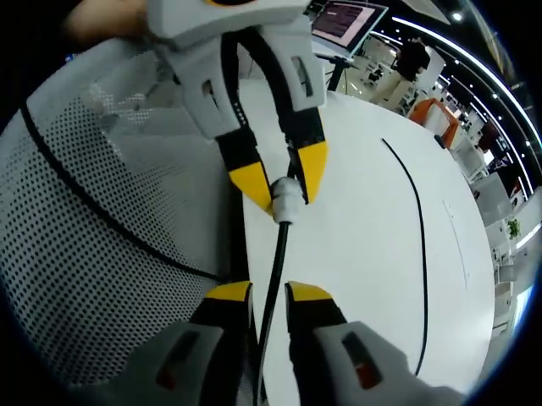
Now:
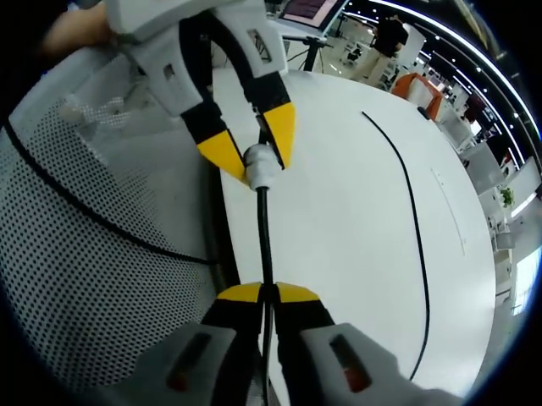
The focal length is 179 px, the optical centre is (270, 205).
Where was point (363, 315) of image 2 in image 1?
hidden
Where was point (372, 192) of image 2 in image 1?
[385, 221]
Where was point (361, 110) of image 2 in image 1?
[381, 136]
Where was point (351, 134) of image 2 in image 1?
[370, 160]
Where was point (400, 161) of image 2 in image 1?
[413, 190]
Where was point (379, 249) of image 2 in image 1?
[386, 278]
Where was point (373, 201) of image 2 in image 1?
[385, 230]
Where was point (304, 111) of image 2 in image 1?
[327, 133]
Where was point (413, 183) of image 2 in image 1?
[424, 213]
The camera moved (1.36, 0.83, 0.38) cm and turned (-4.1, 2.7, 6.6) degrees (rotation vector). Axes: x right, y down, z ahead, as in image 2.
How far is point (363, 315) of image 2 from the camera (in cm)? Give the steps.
Match in image 1: hidden, so can't triangulate
Depth: about 17.5 cm
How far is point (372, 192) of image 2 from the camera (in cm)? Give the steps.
Match in image 1: (385, 221)
Lens distortion: too large to triangulate
Depth: about 26.5 cm
